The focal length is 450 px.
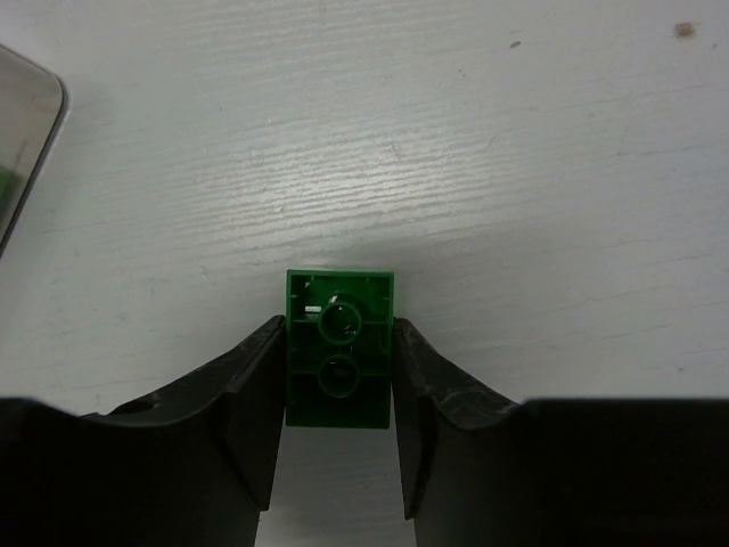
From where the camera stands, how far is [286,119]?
0.150 m

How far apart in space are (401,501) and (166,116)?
0.517ft

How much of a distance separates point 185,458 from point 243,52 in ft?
0.443

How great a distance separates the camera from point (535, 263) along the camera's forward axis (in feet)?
0.499

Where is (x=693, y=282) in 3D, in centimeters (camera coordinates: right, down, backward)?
(11.5, 0.1, -15.1)

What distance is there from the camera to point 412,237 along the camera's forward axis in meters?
0.152

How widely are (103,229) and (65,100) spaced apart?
45 millimetres

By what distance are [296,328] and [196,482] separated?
0.247 ft

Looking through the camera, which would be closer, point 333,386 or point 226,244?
point 333,386

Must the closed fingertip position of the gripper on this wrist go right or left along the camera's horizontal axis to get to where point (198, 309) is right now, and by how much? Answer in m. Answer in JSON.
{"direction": "left", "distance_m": 0.049}

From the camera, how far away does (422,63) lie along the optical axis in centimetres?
14.8

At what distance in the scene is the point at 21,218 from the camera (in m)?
0.155

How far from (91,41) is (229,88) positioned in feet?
0.163

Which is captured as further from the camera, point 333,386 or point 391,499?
point 391,499

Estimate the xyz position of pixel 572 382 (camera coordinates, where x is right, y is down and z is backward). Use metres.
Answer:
(0.075, 0.036, -0.155)

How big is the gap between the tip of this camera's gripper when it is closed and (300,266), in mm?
25

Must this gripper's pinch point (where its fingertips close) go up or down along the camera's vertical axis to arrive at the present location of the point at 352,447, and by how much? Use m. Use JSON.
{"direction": "down", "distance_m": 0.043}

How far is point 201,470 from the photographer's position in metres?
0.064

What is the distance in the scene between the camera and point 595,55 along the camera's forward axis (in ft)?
0.481

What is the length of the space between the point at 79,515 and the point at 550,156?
0.155 meters

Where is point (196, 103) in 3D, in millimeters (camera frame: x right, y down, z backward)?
(-54, -59, -151)

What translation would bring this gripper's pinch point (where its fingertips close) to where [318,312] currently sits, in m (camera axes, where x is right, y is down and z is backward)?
(-0.006, -0.006, 0.011)

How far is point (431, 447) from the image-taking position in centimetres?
6.6

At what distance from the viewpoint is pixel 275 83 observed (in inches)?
5.89
